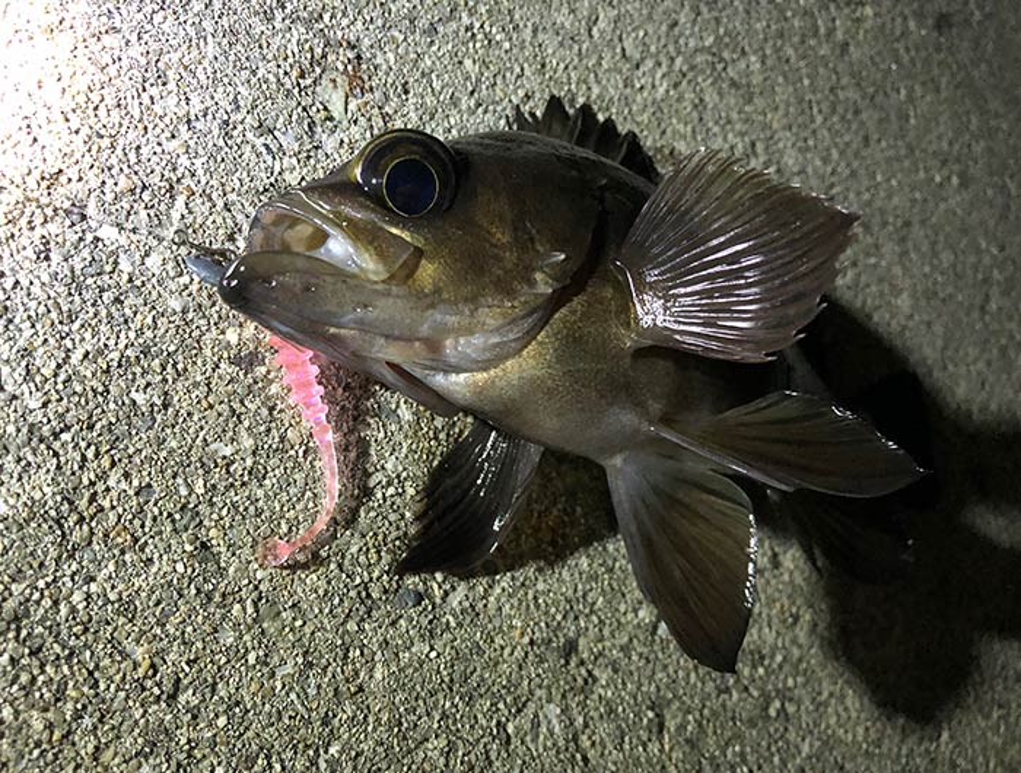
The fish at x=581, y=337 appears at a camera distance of 22 cm.
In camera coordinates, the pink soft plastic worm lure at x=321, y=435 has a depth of 25 cm.
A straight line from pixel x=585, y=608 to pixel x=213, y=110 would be 12 cm long.
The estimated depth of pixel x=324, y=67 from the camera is 26 cm.
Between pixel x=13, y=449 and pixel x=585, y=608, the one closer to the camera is pixel x=13, y=449.
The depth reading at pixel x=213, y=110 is 25 cm.
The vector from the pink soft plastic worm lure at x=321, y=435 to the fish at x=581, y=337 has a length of 6 cm.
